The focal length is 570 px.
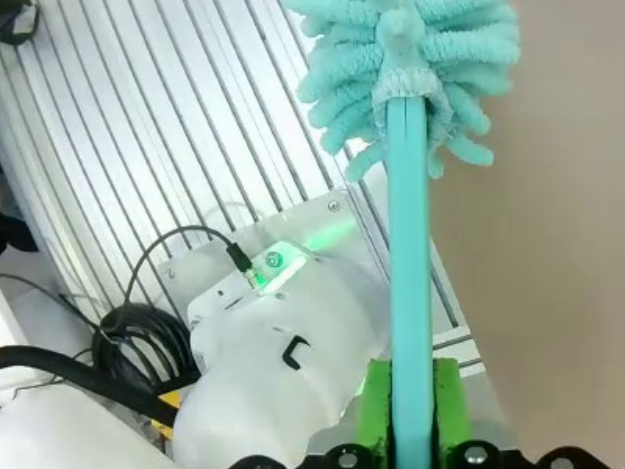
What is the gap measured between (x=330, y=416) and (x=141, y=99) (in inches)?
14.85

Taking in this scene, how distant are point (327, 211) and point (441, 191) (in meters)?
0.186

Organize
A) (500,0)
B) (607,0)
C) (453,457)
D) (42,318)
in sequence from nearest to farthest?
(453,457) < (500,0) < (607,0) < (42,318)

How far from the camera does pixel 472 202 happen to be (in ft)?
1.222

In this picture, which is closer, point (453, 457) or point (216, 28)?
point (453, 457)

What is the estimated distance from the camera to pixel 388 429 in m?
0.116

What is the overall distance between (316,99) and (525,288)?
0.291 meters

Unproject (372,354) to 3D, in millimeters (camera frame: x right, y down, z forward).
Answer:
(56, 115, 530)

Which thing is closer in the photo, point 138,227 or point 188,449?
point 188,449

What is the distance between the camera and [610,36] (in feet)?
1.018

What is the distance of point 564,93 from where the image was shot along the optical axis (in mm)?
331

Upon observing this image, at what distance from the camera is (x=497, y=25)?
0.130 metres

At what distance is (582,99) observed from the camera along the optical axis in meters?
0.329

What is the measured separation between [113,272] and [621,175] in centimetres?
56.1

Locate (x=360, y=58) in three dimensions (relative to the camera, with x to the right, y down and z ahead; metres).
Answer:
(0.011, -0.043, 0.132)

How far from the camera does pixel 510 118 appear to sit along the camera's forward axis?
34.8 centimetres

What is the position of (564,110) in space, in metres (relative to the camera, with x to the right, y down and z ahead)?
(0.163, -0.081, 0.335)

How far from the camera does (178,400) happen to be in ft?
1.958

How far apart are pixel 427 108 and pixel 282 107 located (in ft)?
1.368

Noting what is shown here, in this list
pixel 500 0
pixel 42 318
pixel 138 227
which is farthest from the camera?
pixel 42 318

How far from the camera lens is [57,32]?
582 millimetres

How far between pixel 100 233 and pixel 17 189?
143 millimetres

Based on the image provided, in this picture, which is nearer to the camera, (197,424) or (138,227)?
(197,424)
